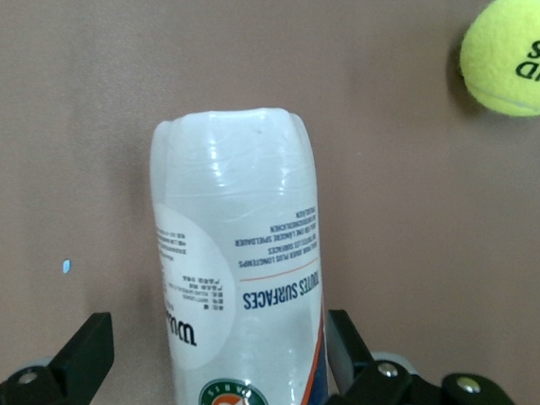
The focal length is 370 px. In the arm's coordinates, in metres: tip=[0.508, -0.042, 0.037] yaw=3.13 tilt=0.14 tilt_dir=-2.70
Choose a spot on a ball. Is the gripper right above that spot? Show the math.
Ball: at (501, 59)
Spot straight below the gripper: (220, 317)
Error right in the picture ≈ 0.143 m
Error up in the picture ≈ 0.119 m
Picture right, in the arm's axes = (cos(yaw), sin(yaw)) = (cos(3.13), sin(3.13)) = (-1.000, 0.012)
Picture up, in the arm's axes = (-sin(yaw), cos(yaw)) = (-0.012, -1.000)
Move = error right × picture right + error up × picture up = 0.143 × (-1.000, 0.012) + 0.119 × (-0.012, -1.000) = (-0.144, -0.117) m
Goal = tip + move = (0.508, -0.042) + (-0.144, -0.117) = (0.364, -0.159) m
Distance to move = √((-0.144)² + (-0.117)²) = 0.186 m
Lined up (within 0.02 m)? 0.186 ≥ 0.02, so no
